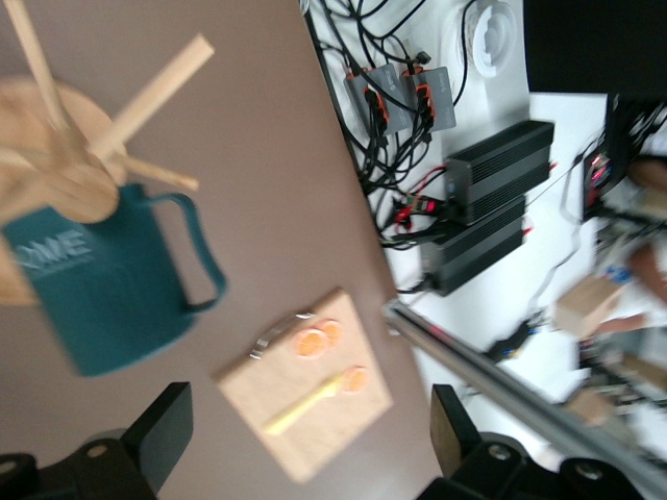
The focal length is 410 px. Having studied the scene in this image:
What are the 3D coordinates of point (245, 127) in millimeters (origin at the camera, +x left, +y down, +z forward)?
(109, -152, 483)

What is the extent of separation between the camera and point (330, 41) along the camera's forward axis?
1.667 ft

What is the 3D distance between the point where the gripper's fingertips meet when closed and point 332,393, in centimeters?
58.0

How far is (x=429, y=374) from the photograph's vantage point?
920 millimetres

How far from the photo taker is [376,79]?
1.704 feet

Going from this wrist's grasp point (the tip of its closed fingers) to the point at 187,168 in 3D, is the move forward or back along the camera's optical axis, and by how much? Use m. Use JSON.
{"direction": "forward", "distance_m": 0.297}

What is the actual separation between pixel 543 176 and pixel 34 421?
2.947ft

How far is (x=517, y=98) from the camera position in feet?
2.488

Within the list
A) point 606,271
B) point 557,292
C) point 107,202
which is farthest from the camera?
point 606,271

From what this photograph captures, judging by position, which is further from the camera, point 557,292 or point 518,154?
point 557,292

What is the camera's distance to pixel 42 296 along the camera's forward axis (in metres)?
0.214

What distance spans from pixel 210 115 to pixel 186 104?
1.09 inches

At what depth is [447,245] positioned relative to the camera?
703 millimetres

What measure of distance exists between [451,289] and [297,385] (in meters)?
0.332

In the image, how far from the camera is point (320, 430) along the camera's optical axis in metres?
0.740

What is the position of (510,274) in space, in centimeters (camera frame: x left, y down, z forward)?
(-42.1, 4.9, 97.8)

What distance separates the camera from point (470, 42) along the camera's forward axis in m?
0.625

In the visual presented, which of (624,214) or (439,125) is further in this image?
(624,214)

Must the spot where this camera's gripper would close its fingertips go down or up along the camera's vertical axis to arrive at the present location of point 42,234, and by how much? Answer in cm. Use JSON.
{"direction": "up", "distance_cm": 7.2}

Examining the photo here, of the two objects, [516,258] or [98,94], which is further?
[516,258]

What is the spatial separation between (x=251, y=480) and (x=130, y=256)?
0.633m

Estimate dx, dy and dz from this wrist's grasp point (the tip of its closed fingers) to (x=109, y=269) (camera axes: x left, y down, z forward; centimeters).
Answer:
(11.0, -5.4, 4.9)

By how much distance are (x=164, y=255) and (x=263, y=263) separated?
0.328 m

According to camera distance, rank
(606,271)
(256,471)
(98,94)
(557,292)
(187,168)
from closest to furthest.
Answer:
(98,94)
(187,168)
(256,471)
(557,292)
(606,271)

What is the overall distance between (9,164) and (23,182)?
0.026 metres

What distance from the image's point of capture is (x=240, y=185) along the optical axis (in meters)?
0.505

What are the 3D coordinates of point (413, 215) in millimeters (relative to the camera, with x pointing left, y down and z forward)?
(-132, -68, 698)
